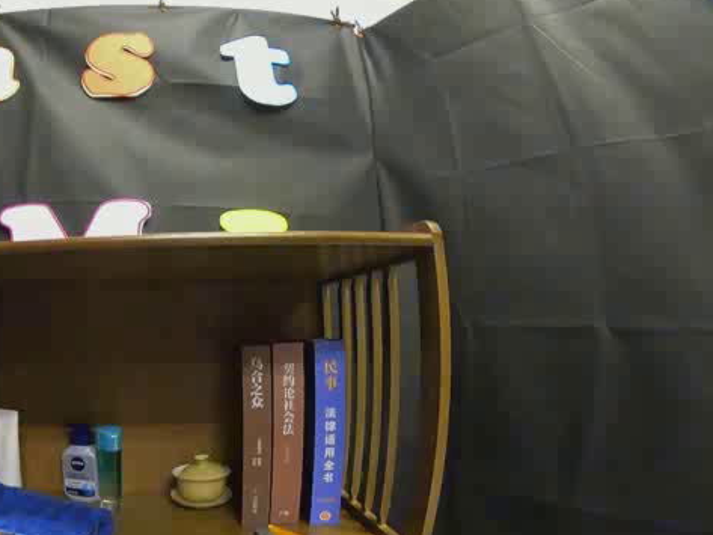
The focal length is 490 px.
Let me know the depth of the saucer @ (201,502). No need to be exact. Around 58 cm
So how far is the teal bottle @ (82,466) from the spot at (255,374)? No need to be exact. Around 30 cm
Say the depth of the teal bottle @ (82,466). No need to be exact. Around 56 cm
